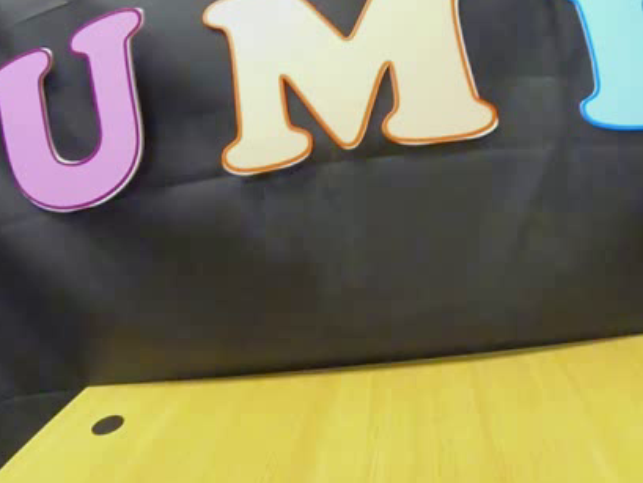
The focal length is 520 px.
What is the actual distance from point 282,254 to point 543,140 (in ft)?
1.322

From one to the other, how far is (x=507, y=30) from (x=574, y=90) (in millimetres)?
138

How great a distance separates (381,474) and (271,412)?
0.215m

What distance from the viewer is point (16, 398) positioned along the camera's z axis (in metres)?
0.721

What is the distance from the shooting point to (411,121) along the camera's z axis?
25.87 inches

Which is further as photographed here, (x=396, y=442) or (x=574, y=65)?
(x=574, y=65)

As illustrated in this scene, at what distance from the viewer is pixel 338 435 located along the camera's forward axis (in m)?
0.554

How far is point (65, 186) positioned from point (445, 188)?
534 millimetres

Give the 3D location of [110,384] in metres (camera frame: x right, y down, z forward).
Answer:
(-0.350, 0.240, 0.735)

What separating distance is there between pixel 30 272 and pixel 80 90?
1.027 feet

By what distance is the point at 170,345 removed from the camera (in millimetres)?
713

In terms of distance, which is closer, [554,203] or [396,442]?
[396,442]

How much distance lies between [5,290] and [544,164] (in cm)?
84.5

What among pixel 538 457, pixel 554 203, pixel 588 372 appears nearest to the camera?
pixel 538 457

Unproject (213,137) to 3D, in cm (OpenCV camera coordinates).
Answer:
(-14.8, -16.1, 65.9)

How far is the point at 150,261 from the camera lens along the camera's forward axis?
687mm

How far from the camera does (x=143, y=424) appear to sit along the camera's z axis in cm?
66.6

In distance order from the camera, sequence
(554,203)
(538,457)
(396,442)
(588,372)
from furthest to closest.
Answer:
1. (554,203)
2. (588,372)
3. (396,442)
4. (538,457)

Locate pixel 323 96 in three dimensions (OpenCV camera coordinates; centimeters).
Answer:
(-0.5, -22.1, 65.3)

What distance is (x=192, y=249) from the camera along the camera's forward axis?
0.686 m

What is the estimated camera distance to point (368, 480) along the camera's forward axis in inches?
18.08

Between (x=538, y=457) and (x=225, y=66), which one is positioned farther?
(x=225, y=66)

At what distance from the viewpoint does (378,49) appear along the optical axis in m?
0.644
